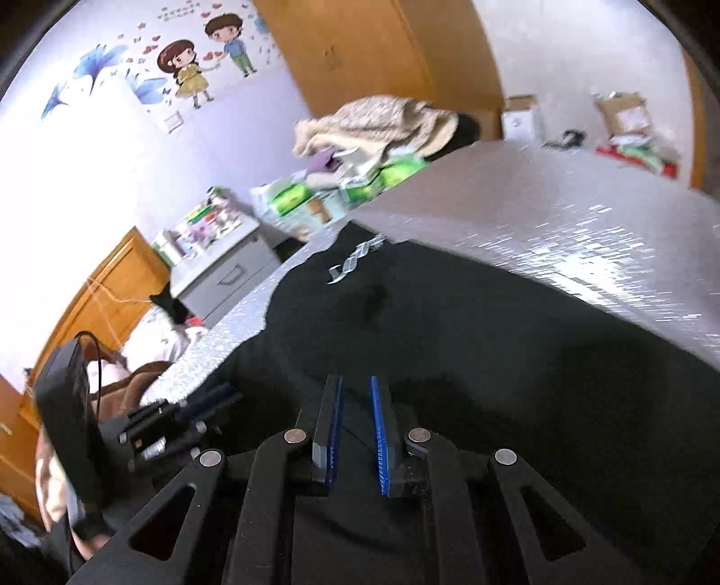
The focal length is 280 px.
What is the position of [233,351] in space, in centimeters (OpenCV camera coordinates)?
(-10.9, 3.7, 22.5)

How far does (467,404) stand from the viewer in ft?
0.43

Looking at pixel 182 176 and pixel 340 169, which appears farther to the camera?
pixel 182 176

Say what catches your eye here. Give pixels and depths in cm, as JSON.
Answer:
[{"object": "mat", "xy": [540, 202], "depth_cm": 22.4}, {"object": "garment", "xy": [450, 338], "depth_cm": 16.1}]

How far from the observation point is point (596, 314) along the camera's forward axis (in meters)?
0.13

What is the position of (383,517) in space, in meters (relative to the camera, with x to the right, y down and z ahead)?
(0.012, 0.103, 0.109)

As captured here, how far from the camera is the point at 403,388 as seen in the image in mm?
153

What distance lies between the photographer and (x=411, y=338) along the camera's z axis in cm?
17.2

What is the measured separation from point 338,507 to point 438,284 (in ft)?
0.52

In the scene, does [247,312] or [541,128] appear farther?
[541,128]

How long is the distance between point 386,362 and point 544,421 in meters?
0.10

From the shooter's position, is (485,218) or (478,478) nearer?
(478,478)

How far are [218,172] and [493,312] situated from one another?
1.40 m

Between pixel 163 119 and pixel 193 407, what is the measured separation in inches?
54.63

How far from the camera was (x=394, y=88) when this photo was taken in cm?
76.0

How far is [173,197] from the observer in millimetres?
1027

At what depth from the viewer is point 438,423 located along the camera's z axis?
134 millimetres

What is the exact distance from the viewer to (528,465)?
0.190ft
